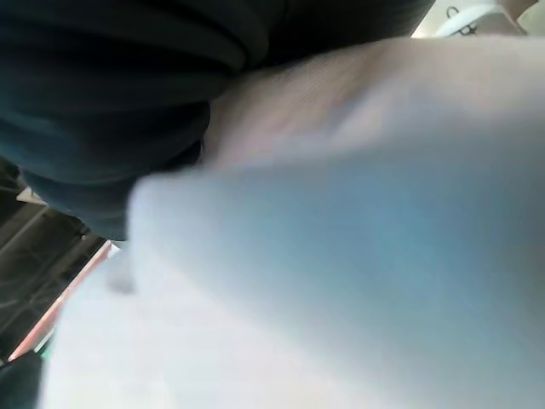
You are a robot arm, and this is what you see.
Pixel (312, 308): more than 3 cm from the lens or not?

yes

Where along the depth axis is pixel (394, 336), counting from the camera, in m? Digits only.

0.057

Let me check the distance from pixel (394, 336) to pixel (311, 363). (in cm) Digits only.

1.9

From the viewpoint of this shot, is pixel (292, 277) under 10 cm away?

yes

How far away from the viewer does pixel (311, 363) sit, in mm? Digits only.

61

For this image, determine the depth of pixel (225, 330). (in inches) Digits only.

4.2

